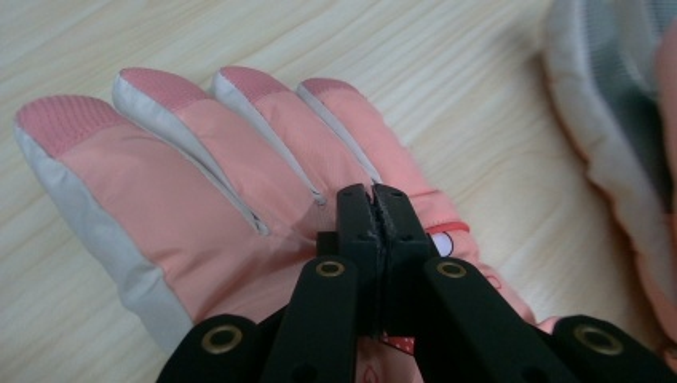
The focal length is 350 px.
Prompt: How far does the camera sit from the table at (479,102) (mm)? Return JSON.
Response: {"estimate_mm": 155}

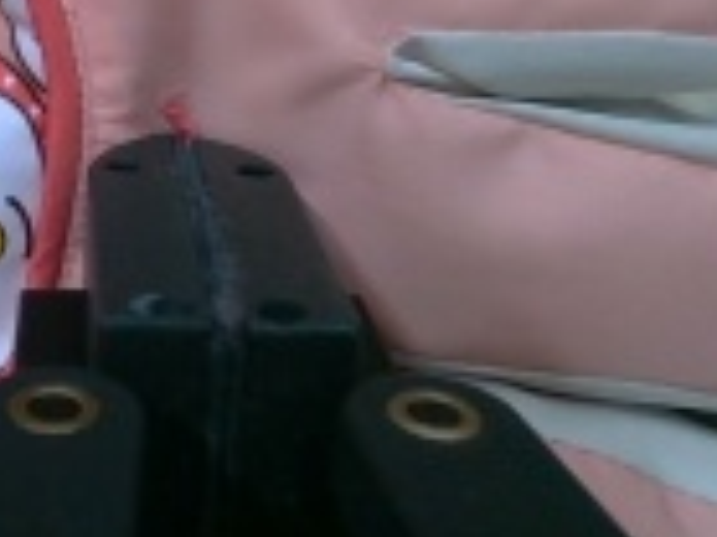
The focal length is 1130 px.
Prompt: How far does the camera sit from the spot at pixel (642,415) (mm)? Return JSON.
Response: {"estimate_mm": 103}

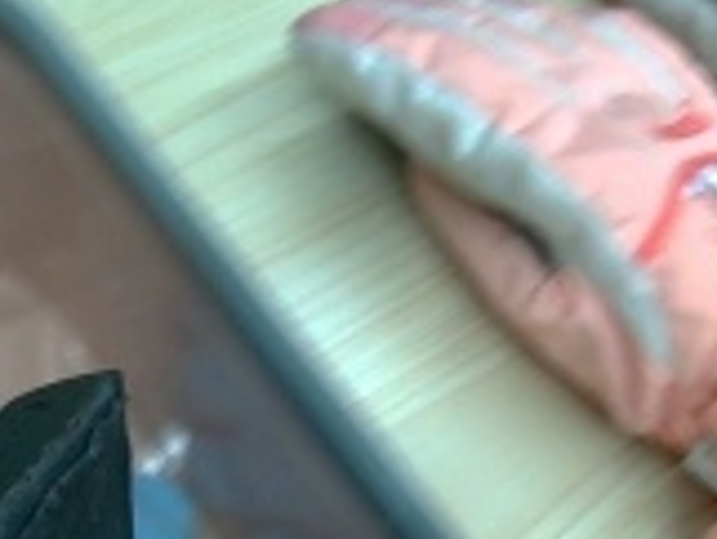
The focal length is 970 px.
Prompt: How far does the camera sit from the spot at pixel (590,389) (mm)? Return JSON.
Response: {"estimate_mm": 228}

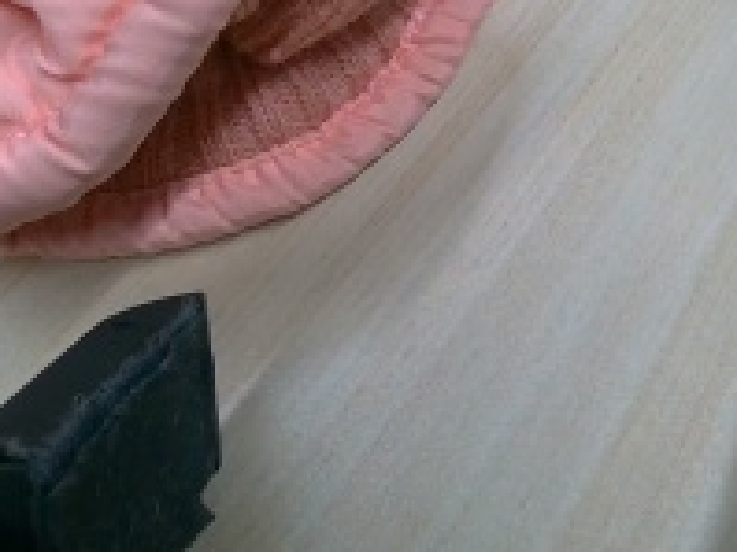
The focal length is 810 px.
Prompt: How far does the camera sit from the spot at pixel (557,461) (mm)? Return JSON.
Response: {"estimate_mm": 100}

